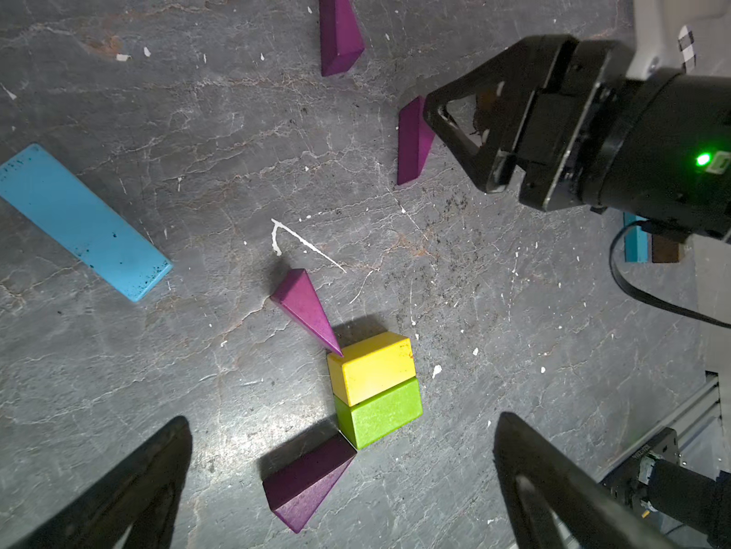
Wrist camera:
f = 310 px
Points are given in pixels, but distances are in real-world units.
the point at (84, 49) ↔ the point at (97, 282) distance: 4.9 inches
the point at (84, 49) z distance from camera: 6.3 inches
depth at the point at (705, 258): 24.2 inches
camera range to the point at (11, 220): 5.7 inches
the point at (246, 67) camera depth: 8.0 inches
point-to-point distance the point at (246, 67)–the point at (287, 298): 6.1 inches
